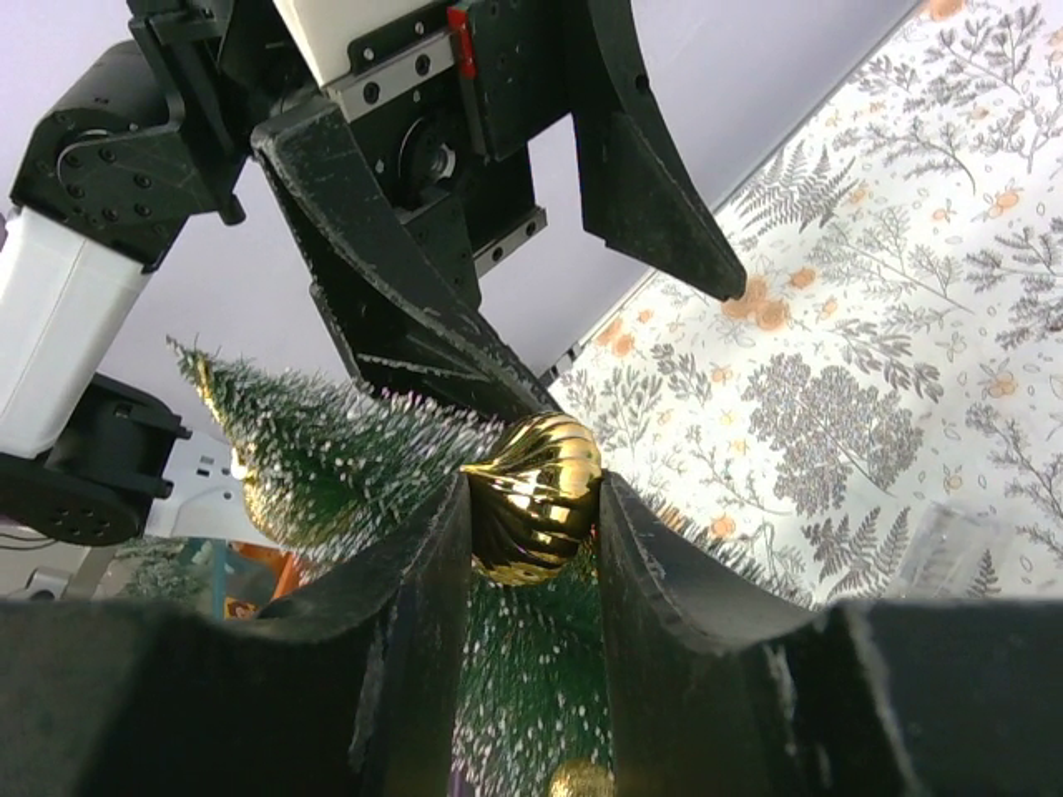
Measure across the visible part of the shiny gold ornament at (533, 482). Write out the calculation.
Physical span ≈ 3.5 cm
Opposite edges: (525, 419), (546, 579)
Apparent span = √((546 − 525)² + (579 − 419)²) = 161 px
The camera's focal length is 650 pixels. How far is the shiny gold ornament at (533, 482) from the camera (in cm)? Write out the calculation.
Depth = focal length × physical span ÷ apparent span = 650 × 3.5 ÷ 161 = 14.1 cm
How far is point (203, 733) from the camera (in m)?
0.031
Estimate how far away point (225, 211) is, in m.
0.267
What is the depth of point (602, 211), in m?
0.260
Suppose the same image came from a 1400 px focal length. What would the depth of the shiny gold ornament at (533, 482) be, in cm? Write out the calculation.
Depth = focal length × physical span ÷ apparent span = 1400 × 3.5 ÷ 161 = 30.4 cm
